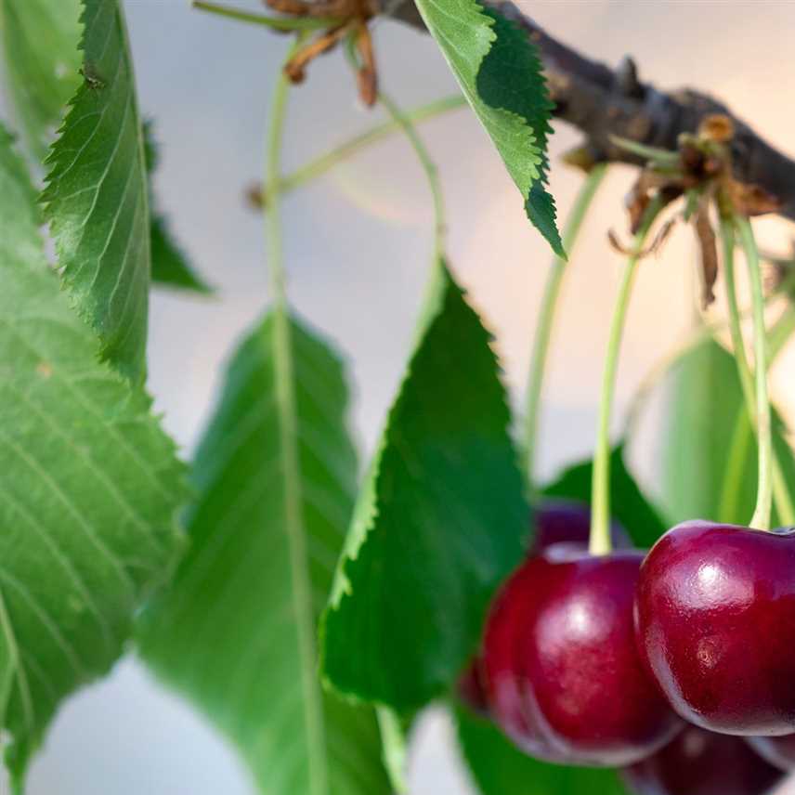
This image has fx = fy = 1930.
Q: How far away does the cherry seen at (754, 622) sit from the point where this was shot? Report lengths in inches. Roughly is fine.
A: About 7 in.
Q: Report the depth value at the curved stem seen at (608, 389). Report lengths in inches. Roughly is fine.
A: About 9 in.
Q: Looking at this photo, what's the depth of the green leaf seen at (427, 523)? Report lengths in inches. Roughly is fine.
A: About 9 in.
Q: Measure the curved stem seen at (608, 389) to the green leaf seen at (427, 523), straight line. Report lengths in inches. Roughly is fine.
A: About 1 in.
